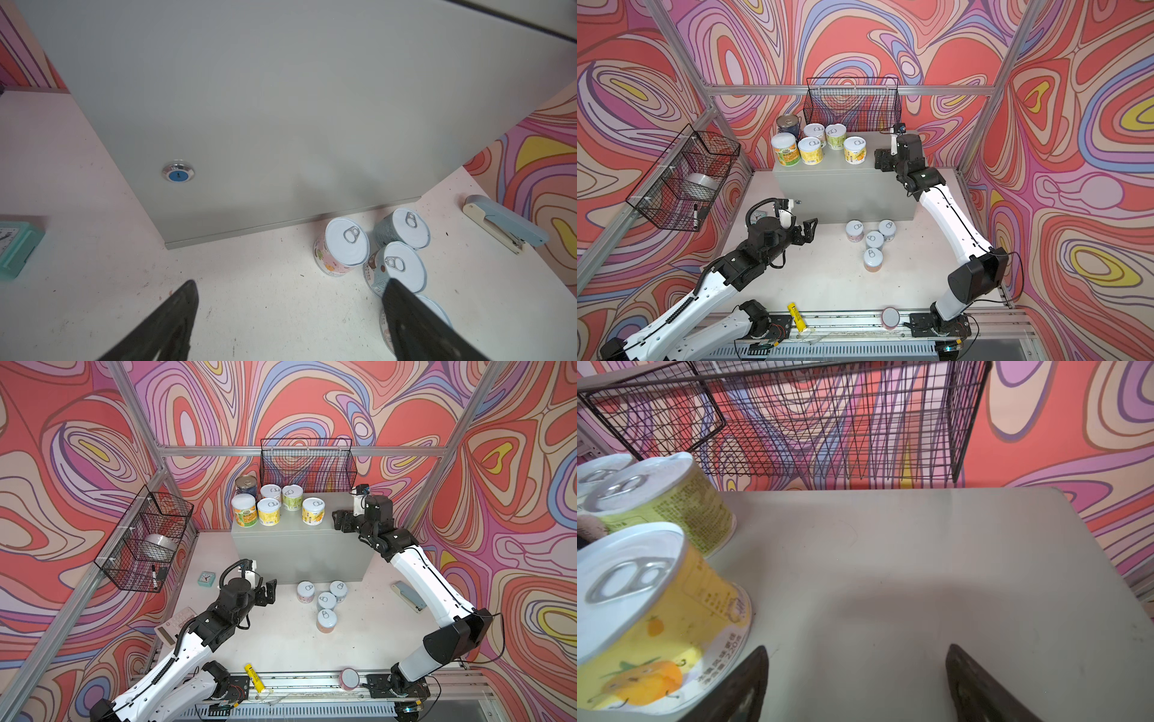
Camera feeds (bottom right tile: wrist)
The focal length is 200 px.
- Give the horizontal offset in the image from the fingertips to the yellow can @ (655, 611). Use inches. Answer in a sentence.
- The left-right offset of the yellow can @ (655, 611) with respect to the end effector is 3 inches to the left.
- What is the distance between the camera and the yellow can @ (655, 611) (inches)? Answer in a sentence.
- The yellow can @ (655, 611) lies at roughly 3 inches from the camera.
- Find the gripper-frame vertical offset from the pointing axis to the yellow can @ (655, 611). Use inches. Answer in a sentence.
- In the gripper's own frame, the yellow can @ (655, 611)'s up/down displacement from the approach line is 1 inch up.
